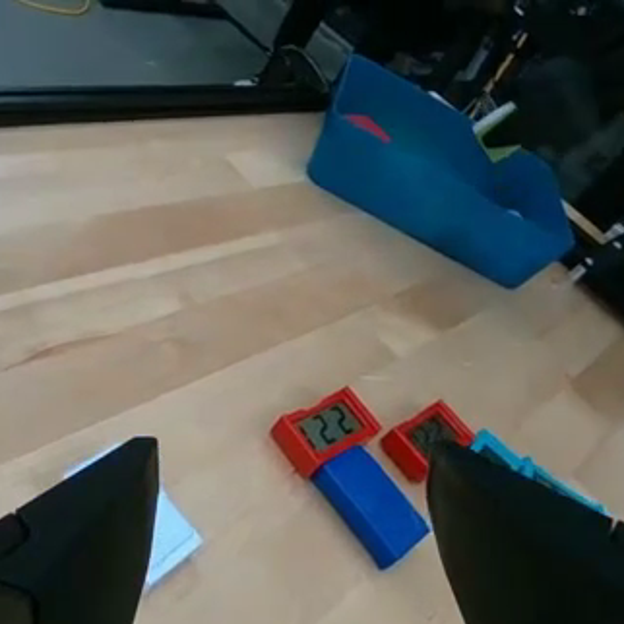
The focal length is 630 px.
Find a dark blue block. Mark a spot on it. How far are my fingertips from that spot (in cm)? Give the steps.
Where the fingertips would meet: pixel (290, 465), depth ~ 11.0 cm
Dark blue block: pixel (353, 483), depth ~ 34.6 cm
Forward = object depth - fingertip depth = 34.6 - 11.0 = 23.6 cm
Right of the fingertips ~ 5.7 cm
Down from the fingertips ~ 5.2 cm
Straight-line distance = sqrt(forward**2 + right**2 + down**2) = sqrt(23.6**2 + 5.7**2 + 5.2**2) = 24.8 cm
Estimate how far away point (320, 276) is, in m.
0.495
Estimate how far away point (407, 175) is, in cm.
55.5
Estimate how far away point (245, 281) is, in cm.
44.9
